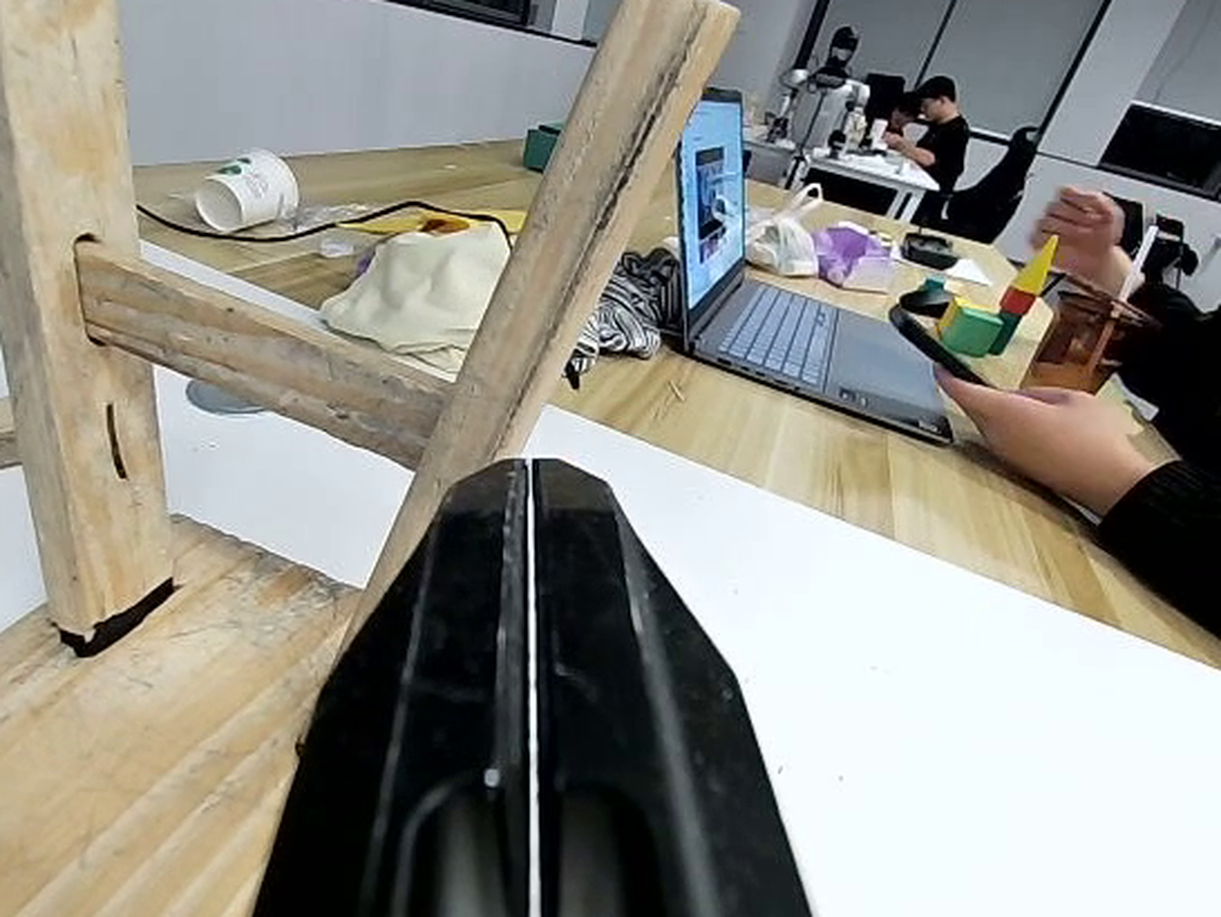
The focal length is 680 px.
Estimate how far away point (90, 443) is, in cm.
19.0
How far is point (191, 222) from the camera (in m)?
0.636
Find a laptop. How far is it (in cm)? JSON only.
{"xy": [815, 350], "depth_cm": 65.3}
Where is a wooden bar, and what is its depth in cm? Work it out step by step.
Location: (318, 379)
Endpoints: (235, 392), (267, 311)
Size in pixels = sqrt((267 - 235)**2 + (392 - 311)**2) = 87 px
Actual size ~ 2.3 cm
Depth = focal length * actual size / size in pixels = 680 * 2.3 / 87 = 18.0 cm
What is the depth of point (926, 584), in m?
0.371
